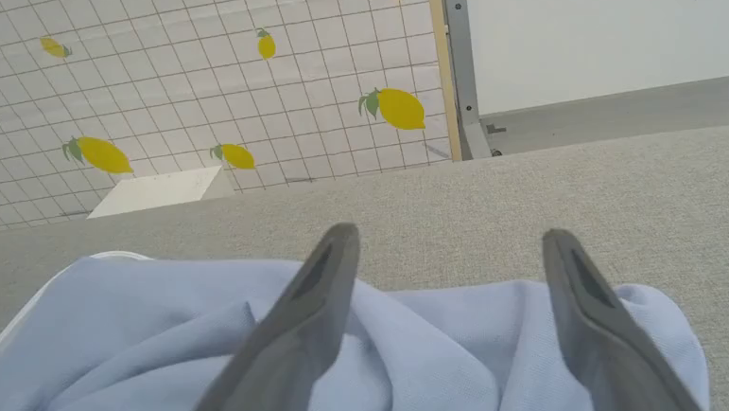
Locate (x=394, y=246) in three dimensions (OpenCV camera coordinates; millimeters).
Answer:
(21, 27, 303)

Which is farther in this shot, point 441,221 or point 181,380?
point 441,221

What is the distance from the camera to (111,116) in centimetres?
92.8

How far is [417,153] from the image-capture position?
910 mm

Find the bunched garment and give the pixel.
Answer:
[414,388]

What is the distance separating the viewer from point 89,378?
0.21 meters

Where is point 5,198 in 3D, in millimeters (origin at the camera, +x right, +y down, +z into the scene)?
(-745, -16, 1070)

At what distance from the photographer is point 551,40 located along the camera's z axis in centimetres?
93.1

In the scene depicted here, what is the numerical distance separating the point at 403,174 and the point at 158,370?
0.805ft

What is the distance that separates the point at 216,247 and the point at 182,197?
1.936 feet

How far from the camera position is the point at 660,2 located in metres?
0.86

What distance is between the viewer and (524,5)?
89.9cm

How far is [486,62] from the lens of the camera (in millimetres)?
977

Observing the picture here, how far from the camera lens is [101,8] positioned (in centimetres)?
80.9

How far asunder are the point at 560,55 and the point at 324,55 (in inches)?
20.03

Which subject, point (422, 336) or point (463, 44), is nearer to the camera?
point (422, 336)

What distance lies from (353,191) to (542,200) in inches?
5.90

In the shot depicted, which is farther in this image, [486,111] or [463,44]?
[486,111]
